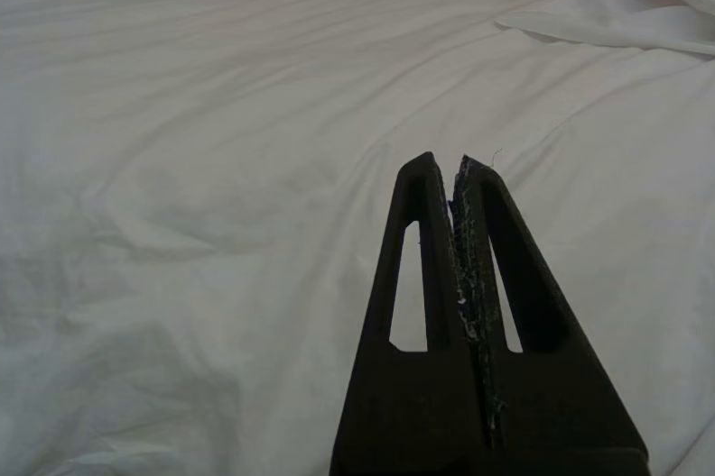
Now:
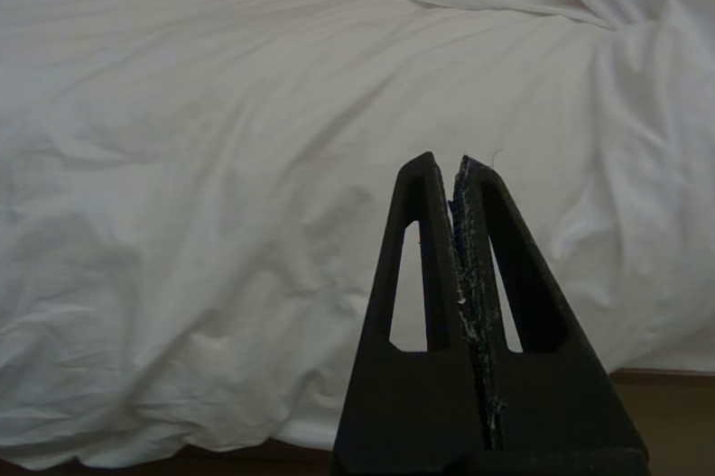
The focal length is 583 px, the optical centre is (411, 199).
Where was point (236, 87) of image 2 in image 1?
[350, 153]
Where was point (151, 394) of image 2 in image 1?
out of view
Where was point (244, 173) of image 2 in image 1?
[371, 272]
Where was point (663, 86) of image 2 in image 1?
out of view
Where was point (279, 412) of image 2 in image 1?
out of view
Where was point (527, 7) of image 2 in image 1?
[682, 45]
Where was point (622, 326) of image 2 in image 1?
out of view
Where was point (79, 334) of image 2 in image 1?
out of view
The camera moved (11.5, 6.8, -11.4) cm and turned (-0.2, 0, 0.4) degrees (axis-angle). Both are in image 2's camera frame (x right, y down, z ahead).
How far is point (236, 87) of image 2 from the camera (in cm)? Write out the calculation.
Same point in image 1: (350, 153)
Lens distortion: small
With the camera's turn undone = (350, 153) rotated by (0.2, 0, -0.4) degrees = (350, 151)
Disparity in x = 350 - 236 = 114 px
Pixels from centre = 350 - 411 = -61 px
Depth = (focal length · move right - pixels from centre · move ahead) / disparity = (583 · 11.5 - (-61) · (-11.4)) / 114 = (6704.5 - 695.4) / 114 = 6009.1 / 114 = 52.7 cm
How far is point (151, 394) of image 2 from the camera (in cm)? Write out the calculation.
Same point in image 1: out of view, so can't triangulate
Estimated depth ≈ 49.0 cm
